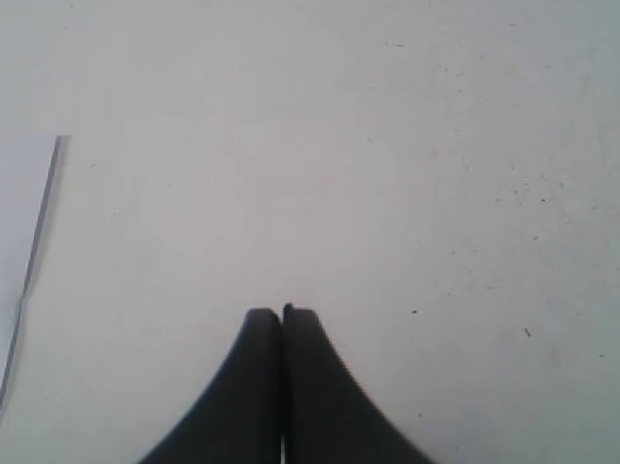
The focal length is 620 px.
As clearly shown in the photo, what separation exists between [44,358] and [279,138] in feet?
0.474

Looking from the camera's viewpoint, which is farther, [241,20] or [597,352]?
[241,20]

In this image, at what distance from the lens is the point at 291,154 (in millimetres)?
299

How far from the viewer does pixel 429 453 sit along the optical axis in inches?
8.38

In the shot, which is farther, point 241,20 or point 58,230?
point 241,20

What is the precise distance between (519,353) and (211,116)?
18.5cm

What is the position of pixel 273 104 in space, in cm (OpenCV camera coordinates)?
(-1.9, -6.7, 32.2)

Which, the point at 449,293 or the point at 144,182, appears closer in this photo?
the point at 449,293

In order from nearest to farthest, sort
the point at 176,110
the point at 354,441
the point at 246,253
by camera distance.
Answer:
1. the point at 354,441
2. the point at 246,253
3. the point at 176,110

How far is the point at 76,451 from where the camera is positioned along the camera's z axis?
0.224 meters

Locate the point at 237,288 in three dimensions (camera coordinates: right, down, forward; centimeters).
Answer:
(-3.0, 2.3, 25.7)

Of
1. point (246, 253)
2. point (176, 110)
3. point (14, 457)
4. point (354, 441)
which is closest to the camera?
point (354, 441)

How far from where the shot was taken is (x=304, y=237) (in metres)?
0.269

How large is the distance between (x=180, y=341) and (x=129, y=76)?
174 mm

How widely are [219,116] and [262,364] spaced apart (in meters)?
0.242

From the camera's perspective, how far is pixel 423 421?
0.219m

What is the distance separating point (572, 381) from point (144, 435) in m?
0.149

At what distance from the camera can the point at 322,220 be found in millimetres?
273

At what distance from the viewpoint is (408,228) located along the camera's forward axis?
0.877ft

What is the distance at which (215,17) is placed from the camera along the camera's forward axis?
0.374m

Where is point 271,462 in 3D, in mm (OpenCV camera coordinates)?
(-5, 27, 75)

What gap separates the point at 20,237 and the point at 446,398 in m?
0.198

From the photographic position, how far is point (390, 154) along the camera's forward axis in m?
0.293
